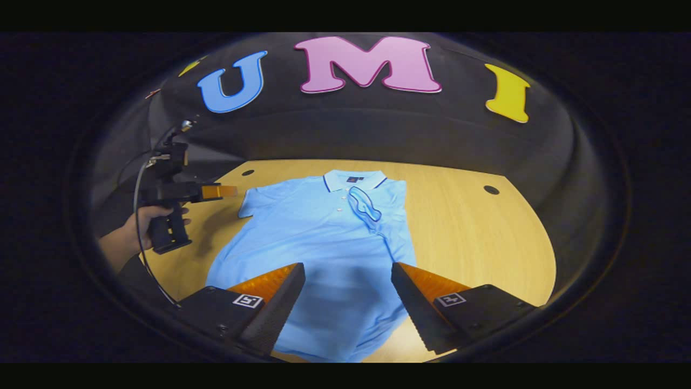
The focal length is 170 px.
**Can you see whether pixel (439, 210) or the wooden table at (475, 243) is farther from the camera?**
Pixel (439, 210)

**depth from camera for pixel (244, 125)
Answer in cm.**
Approximately 48.5 cm

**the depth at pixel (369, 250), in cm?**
Approximately 27.6 cm

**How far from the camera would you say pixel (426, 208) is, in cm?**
Approximately 35.3 cm

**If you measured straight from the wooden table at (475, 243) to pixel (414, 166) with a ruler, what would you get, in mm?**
Approximately 377 mm

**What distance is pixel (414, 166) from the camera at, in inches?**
Approximately 20.8 in

